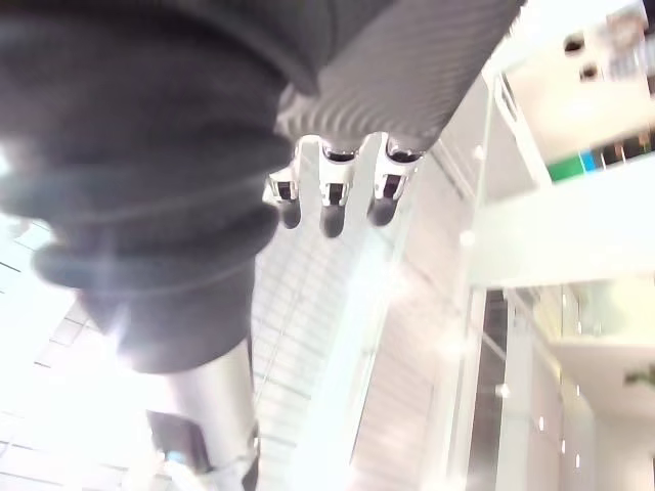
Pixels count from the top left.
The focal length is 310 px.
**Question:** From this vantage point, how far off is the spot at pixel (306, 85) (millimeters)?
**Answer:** about 64 millimeters

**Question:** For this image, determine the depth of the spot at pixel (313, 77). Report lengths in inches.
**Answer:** about 2.6 inches

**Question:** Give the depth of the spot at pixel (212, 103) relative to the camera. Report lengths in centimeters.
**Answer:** about 4.9 centimeters

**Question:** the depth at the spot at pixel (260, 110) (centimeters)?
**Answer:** about 5.6 centimeters

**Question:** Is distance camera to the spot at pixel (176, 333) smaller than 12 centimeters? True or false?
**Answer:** true

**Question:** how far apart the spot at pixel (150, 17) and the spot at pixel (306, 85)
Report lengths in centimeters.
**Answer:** about 3.2 centimeters

